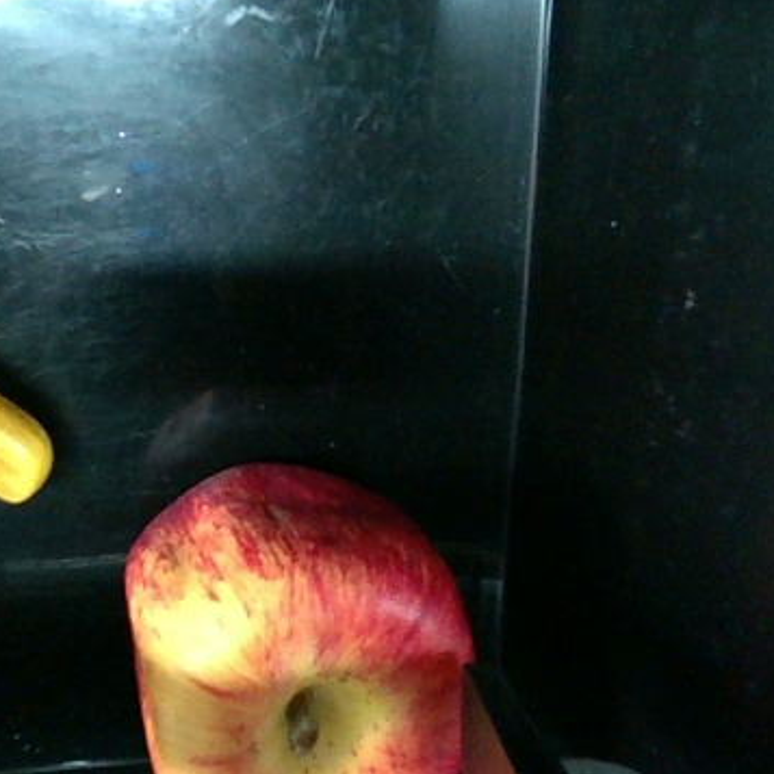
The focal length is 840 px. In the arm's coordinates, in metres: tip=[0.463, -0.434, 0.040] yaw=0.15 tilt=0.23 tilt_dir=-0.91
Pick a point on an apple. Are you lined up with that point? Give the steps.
Apple: pixel (298, 662)
Going straight down, the gripper lands at: (218, 684)
Error right in the picture ≈ 0.013 m
Error up in the picture ≈ 0.013 m
Picture right, in the arm's axes = (cos(yaw), sin(yaw)) = (cos(0.15), sin(0.15)) = (0.989, 0.149)
Picture up, in the arm's axes = (-sin(yaw), cos(yaw)) = (-0.149, 0.989)
Move = error right × picture right + error up × picture up = 0.013 × (0.989, 0.149) + 0.013 × (-0.149, 0.989) = (0.011, 0.015) m
Target = tip + move = (0.463, -0.434) + (0.011, 0.015) = (0.474, -0.419) m
Length of the move = √(0.011² + 0.015²) = 0.019 m
Lined up (within 0.02 m)? 0.019 < 0.02, so yes
